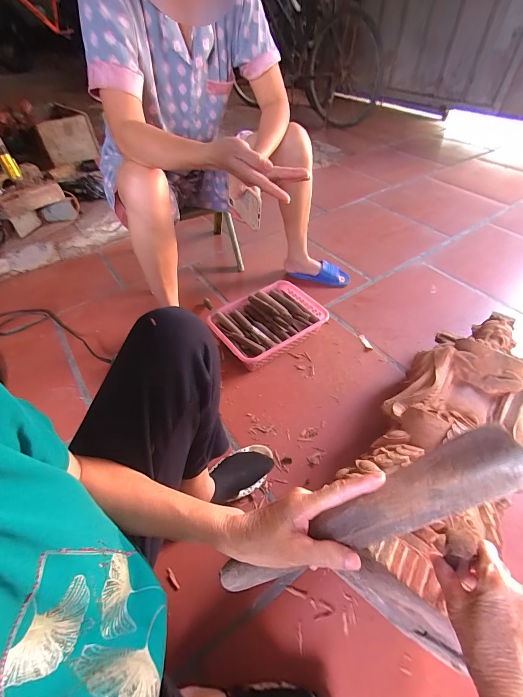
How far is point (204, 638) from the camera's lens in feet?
1.68

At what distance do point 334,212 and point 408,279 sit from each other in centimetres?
56.3

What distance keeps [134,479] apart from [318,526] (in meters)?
0.22

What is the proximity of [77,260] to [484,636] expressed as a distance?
4.835 feet

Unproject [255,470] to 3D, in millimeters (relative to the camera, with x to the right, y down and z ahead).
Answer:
(-12, 262, 656)

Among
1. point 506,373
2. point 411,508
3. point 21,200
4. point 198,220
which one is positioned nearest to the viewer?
point 411,508

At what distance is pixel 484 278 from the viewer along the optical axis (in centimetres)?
117.0

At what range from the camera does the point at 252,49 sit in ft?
2.21

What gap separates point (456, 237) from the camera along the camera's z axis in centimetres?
134.6

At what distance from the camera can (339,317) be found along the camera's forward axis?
102.0cm

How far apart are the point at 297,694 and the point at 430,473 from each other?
1.479ft

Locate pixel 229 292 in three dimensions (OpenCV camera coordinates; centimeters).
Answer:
(-12.3, -21.2, 116.3)

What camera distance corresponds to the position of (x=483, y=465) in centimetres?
23.7

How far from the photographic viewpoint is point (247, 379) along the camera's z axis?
86.3cm

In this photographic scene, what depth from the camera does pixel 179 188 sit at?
89.8cm

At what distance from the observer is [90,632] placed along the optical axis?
24.0 centimetres

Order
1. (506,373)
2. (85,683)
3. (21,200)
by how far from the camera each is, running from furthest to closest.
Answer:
(21,200), (506,373), (85,683)

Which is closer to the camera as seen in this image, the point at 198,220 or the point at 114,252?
the point at 114,252

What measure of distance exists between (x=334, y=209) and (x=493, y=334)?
0.99 m

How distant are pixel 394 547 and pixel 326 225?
4.146 feet

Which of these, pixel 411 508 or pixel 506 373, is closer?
pixel 411 508

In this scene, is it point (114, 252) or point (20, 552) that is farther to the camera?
point (114, 252)

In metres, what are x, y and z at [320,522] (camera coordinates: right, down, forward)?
(0.059, 0.173, 0.304)
